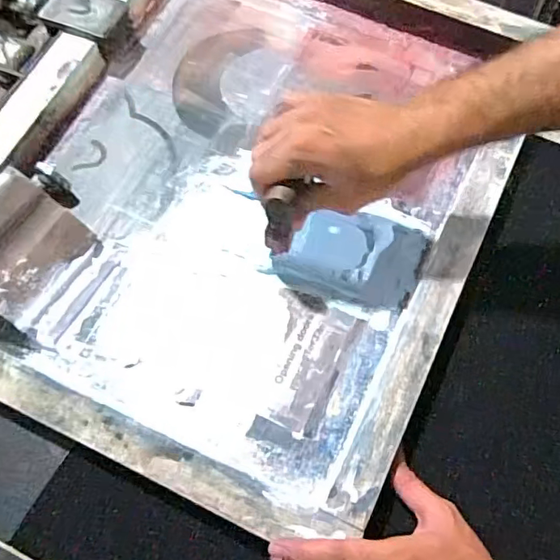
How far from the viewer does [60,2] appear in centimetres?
57.7

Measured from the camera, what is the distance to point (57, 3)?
578mm

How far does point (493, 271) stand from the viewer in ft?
1.871

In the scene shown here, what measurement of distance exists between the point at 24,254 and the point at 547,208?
513 mm

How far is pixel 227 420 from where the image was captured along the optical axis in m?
0.437

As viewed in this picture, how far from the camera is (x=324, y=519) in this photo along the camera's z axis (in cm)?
37.3

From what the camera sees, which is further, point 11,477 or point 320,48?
point 320,48

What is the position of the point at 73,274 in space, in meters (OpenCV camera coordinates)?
(-0.184, -0.003, 0.480)

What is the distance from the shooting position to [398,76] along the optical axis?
0.586m

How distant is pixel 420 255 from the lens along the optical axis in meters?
0.496

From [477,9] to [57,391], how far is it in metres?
0.555

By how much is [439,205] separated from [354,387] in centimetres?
20.2

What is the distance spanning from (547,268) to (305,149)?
0.331 m

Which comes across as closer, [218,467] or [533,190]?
[218,467]

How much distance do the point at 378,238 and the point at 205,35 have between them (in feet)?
1.002

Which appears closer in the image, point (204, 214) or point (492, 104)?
point (492, 104)

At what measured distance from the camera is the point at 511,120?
35.4cm

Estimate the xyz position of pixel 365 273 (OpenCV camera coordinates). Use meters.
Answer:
(0.080, -0.004, 0.488)

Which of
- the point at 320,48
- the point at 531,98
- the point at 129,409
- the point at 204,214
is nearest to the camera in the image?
the point at 531,98

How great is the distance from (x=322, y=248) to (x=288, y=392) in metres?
0.141

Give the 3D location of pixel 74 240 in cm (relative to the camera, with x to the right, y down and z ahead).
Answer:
(-18.1, -3.2, 47.7)

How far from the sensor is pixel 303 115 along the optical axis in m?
0.395

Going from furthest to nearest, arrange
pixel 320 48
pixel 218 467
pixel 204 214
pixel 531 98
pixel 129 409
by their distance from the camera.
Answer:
pixel 320 48
pixel 204 214
pixel 129 409
pixel 218 467
pixel 531 98
